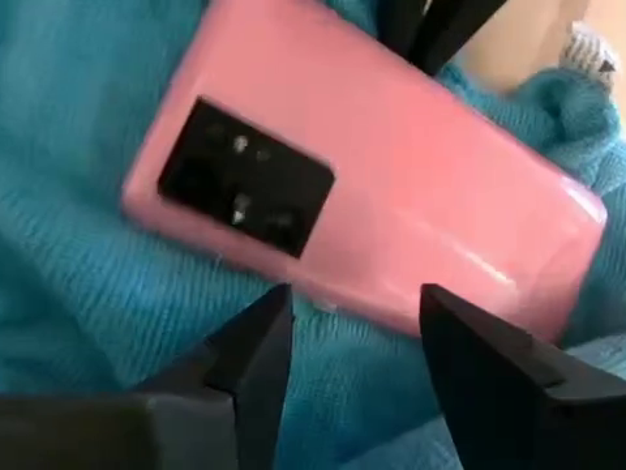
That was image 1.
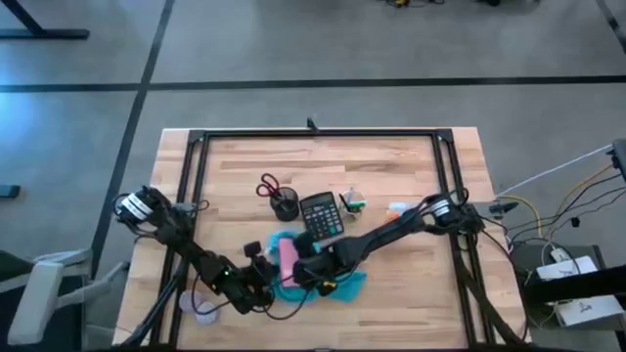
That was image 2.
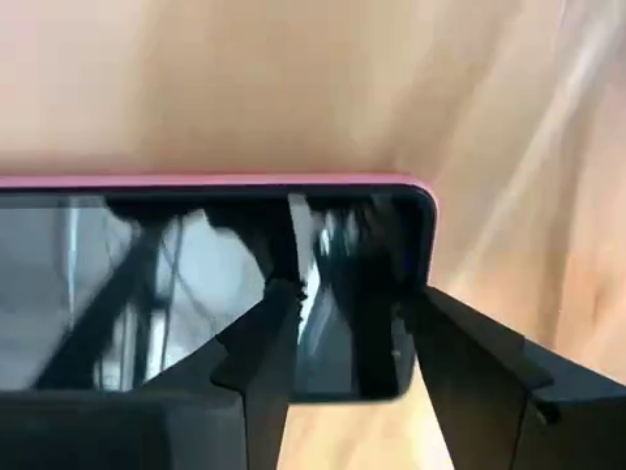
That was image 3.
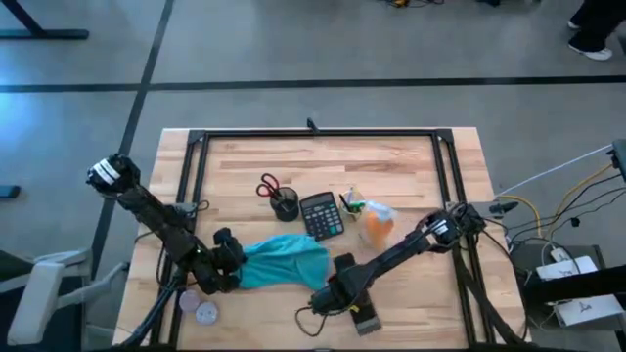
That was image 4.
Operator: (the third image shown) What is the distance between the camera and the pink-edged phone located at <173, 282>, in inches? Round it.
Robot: Roughly 4 inches.
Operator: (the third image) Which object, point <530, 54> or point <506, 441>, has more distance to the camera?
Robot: Looks like point <530, 54>.
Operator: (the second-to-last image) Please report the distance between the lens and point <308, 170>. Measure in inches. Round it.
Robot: 4 inches, roughly.
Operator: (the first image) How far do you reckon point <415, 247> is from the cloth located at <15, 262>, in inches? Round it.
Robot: roughly 4 inches
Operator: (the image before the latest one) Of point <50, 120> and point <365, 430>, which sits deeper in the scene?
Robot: Point <365, 430> is the farther one.
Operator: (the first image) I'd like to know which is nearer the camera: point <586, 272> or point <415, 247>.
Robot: Point <415, 247> is in front.
